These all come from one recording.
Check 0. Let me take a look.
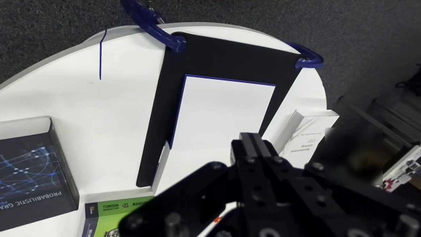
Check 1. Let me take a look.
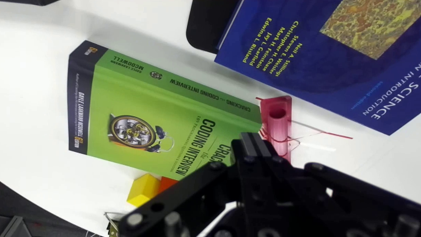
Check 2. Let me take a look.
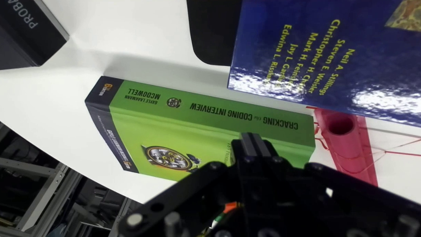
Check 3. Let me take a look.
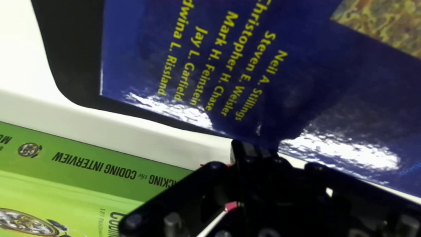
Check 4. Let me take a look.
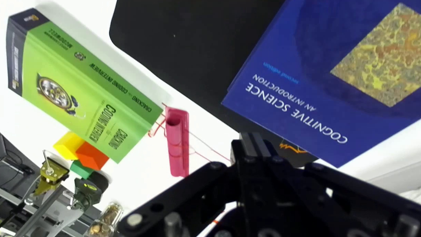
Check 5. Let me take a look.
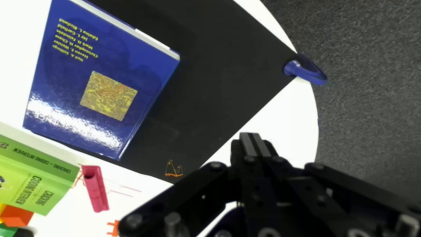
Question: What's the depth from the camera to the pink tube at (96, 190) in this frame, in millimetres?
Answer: ~581mm.

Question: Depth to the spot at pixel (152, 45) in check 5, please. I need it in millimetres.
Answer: ~371mm.

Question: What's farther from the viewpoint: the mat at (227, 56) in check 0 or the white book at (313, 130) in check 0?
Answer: The white book.

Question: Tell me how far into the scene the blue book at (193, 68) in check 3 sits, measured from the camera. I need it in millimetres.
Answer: ~109mm.

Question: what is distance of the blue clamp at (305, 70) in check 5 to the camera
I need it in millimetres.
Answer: ~420mm.

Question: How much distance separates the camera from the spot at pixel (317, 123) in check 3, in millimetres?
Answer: ~125mm.

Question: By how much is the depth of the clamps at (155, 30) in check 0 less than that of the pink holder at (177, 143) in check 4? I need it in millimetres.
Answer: 59mm.

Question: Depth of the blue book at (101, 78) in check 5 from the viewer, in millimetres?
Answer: ~371mm.

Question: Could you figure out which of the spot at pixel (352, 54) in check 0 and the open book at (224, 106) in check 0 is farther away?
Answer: The spot at pixel (352, 54) in check 0.

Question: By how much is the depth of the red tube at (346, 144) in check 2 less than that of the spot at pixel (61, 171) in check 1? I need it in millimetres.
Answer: 243mm.

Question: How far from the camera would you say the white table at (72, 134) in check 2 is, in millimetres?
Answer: ~437mm.

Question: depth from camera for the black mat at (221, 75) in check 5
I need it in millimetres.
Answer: ~427mm.

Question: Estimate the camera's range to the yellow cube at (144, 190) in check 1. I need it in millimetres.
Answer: ~451mm.

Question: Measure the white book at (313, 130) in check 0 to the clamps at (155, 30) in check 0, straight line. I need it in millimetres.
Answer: ~625mm.

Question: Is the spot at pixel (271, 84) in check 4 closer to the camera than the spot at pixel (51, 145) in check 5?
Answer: Yes.

